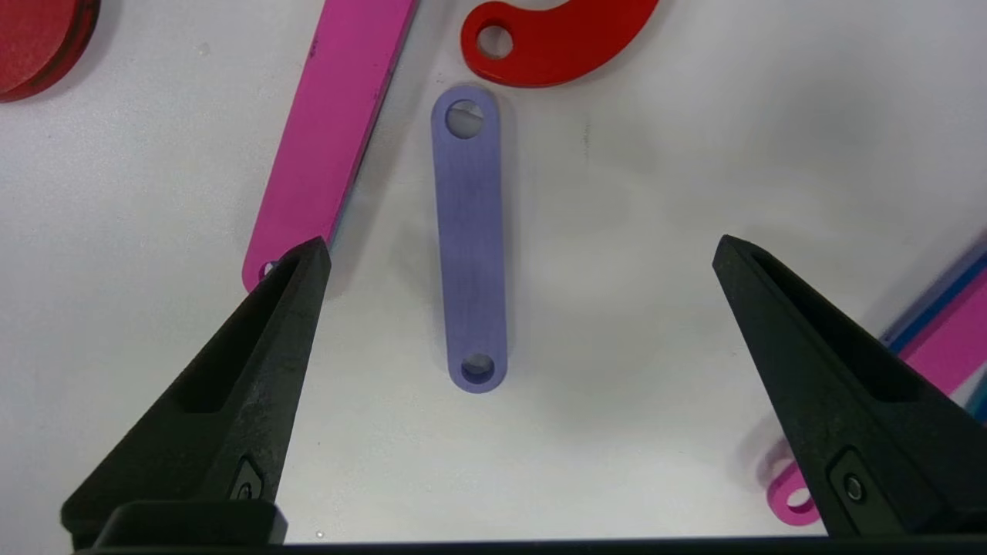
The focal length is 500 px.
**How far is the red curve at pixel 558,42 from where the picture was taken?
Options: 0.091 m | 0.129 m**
0.129 m

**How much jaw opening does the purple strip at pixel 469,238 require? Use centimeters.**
1.9 cm

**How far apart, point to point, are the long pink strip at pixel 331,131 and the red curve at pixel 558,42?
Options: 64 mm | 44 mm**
64 mm

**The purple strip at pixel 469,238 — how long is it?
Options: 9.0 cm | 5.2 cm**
9.0 cm

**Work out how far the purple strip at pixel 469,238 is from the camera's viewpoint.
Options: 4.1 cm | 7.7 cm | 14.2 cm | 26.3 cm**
14.2 cm

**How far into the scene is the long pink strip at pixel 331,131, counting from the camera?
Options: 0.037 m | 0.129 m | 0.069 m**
0.129 m

